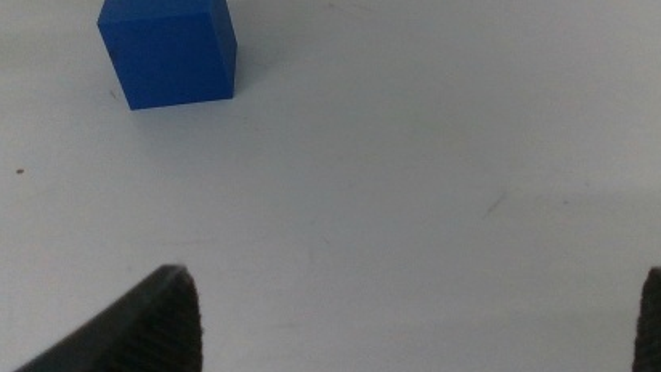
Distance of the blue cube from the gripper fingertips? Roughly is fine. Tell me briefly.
My estimate: 26 cm.

